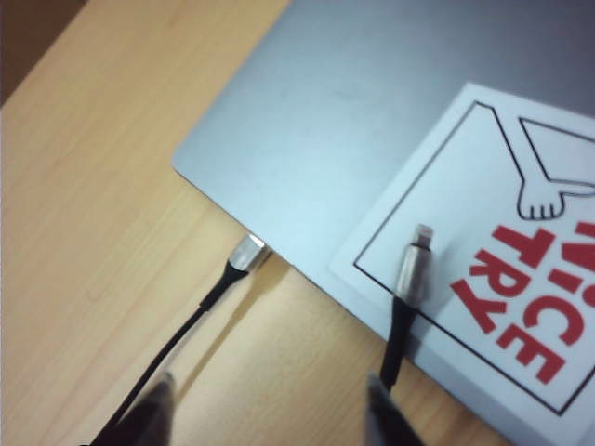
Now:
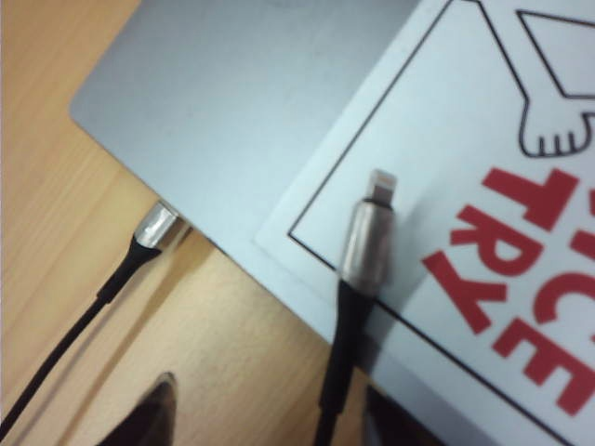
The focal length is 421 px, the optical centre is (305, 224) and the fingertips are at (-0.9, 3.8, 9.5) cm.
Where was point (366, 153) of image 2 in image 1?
[411, 210]
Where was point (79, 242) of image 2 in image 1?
[173, 264]
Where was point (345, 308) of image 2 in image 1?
[397, 316]
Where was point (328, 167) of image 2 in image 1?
[382, 219]
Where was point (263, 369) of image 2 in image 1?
[329, 361]
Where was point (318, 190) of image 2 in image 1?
[375, 234]
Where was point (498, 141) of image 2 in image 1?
[502, 208]
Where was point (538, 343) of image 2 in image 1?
[526, 340]
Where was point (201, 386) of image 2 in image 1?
[280, 374]
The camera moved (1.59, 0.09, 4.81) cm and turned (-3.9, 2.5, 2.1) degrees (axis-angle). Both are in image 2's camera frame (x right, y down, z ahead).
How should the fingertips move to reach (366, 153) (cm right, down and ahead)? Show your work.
Same point in image 1: (411, 210)
Lens distortion: small
With the camera's turn undone = (411, 210) rotated by (3.9, -2.5, -2.1) degrees = (391, 178)
Disparity in x = 391 − 366 = 25 px
Pixels from centre = 391 − 305 = 86 px
Depth = (focal length × move right − pixels from centre × move ahead) ÷ disparity = (421 × 1.59 − 86 × 4.81) ÷ 25 = (669.39 − 413.66) ÷ 25 = 255.73 ÷ 25 = 10.2 cm
Right of the camera = (x − centre x) × depth ÷ focal length = (366 − 305) × 10.2 ÷ 421 = 1.5 cm
Down from the camera = (y − centre y) × depth ÷ focal length = (153 − 224) × 10.2 ÷ 421 = -1.7 cm
From the fingertips = (right, down, depth) − fingertips = (1.5, -1.7, 10.2) − (-0.9, 3.8, 9.5) = (2.4, -5.5, 0.7) cm
Between the fingers? no
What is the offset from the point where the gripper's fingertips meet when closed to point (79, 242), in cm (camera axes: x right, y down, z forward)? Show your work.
Same point in image 1: (173, 264)
Lens distortion: small
With the camera's turn undone = (173, 264) rotated by (3.9, -2.5, -2.1) degrees = (154, 241)
Disparity in x = 154 − 79 = 75 px
Pixels from centre = 154 − 305 = -151 px
Depth = (focal length × move right − pixels from centre × move ahead) ÷ disparity = (421 × 1.59 − (-151) × 4.81) ÷ 75 = (669.39 − (-726.31)) ÷ 75 = 1395.7 ÷ 75 = 18.6 cm
Right of the camera = (x − centre x) × depth ÷ focal length = (79 − 305) × 18.6 ÷ 421 = -10.0 cm
Down from the camera = (y − centre y) × depth ÷ focal length = (242 − 224) × 18.6 ÷ 421 = 0.8 cm
From the fingertips = (right, down, depth) − fingertips = (-10.0, 0.8, 18.6) − (-0.9, 3.8, 9.5) = (-9.1, -3.0, 9.1) cm
Between the fingers? no
